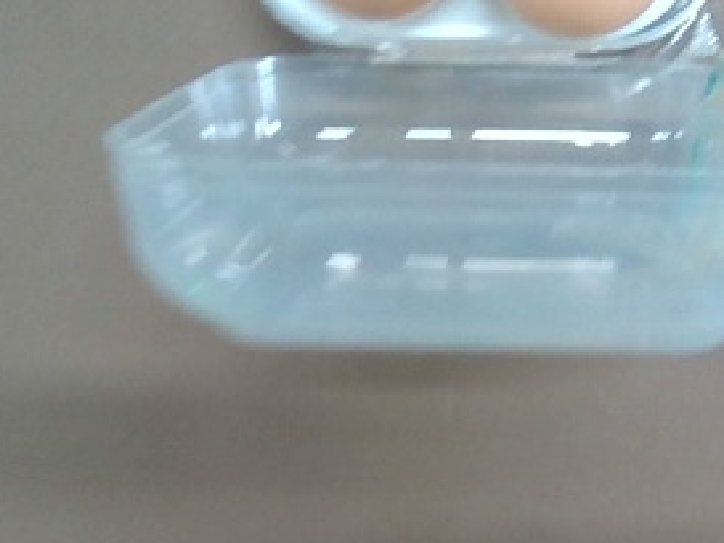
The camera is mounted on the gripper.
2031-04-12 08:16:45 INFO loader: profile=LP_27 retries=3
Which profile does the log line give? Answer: LP_27
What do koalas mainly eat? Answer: Koalas mainly eat eucalyptus leaves.
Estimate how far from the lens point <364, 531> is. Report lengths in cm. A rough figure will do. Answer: 27 centimetres.
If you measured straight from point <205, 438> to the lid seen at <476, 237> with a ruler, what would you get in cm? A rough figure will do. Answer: 13 centimetres.
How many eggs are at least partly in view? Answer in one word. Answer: Two
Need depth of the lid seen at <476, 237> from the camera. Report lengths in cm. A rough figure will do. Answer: 17 centimetres.
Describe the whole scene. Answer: A clear plastic egg carton lies open on a plain grey-brown surface, with its see-through lid filling much of the view. Parts of brown eggs show at the top edge, and bright reflections run across the plastic. The picture is rather blurry.
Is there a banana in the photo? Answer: No, there isn't.
